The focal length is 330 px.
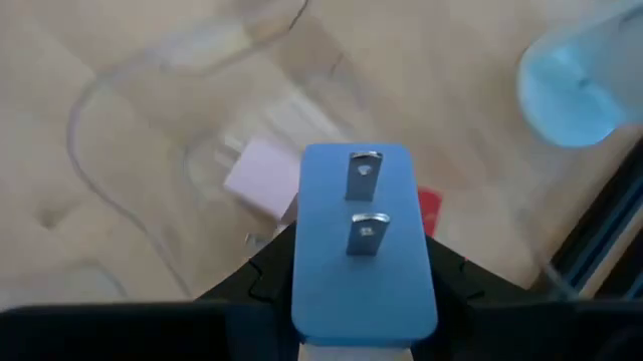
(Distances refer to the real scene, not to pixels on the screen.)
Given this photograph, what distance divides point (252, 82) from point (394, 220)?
0.635 feet

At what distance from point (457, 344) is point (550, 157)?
283 mm

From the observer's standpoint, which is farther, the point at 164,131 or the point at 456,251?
the point at 456,251

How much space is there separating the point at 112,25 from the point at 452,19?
0.260m

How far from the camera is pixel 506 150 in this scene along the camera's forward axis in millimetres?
274

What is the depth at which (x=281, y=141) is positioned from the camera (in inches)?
9.49

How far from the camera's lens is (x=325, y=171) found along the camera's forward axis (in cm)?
8.5

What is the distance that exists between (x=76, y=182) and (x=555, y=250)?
1.226 feet

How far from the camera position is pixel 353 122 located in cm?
25.2

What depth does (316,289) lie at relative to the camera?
0.216 ft

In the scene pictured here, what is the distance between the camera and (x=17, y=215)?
209 mm

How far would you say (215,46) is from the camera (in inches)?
9.26

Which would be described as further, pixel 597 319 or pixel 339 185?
pixel 339 185

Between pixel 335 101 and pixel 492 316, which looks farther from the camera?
pixel 335 101

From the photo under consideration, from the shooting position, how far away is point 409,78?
26.1 cm

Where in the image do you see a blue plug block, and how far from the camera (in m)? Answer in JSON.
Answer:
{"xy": [364, 236], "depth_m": 0.065}

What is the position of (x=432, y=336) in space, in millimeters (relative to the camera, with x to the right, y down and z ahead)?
(23, 32, 66)

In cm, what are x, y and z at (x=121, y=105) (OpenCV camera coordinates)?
(-13.6, -5.0, 22.3)
